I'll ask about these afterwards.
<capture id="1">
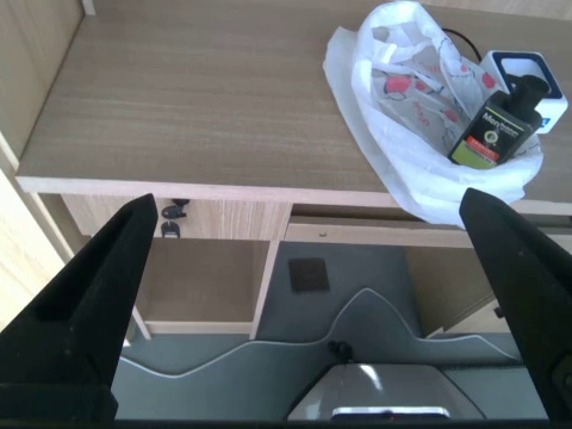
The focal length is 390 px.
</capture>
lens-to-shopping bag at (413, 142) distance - 44.5 cm
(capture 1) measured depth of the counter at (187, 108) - 51.7 cm
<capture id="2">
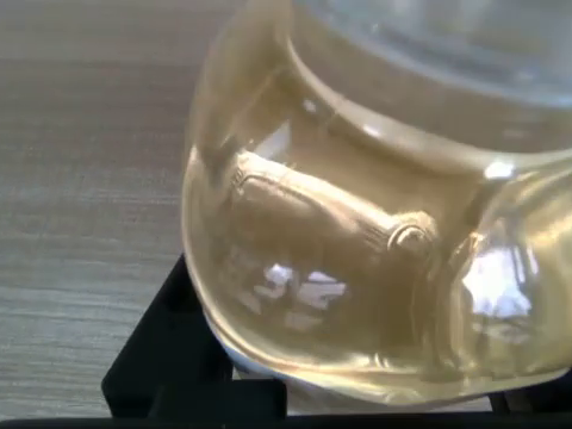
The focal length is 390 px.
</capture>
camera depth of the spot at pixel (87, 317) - 19.2 cm
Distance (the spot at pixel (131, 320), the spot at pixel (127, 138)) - 11.4 cm
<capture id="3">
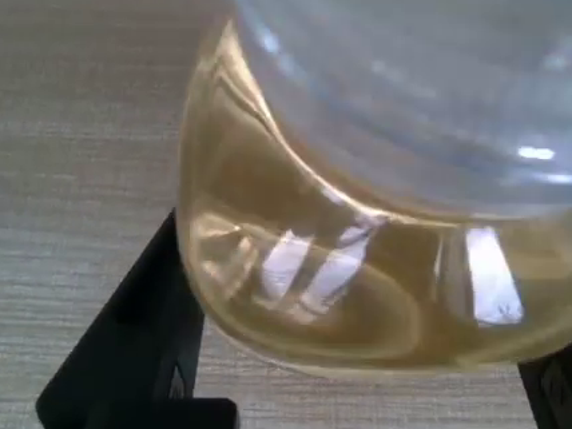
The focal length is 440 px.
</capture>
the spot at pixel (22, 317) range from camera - 19.2 cm
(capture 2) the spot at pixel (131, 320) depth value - 19.0 cm
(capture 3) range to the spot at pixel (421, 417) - 18.2 cm
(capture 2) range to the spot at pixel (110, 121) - 25.1 cm
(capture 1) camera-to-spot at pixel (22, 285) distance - 63.2 cm
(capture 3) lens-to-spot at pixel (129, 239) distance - 21.0 cm
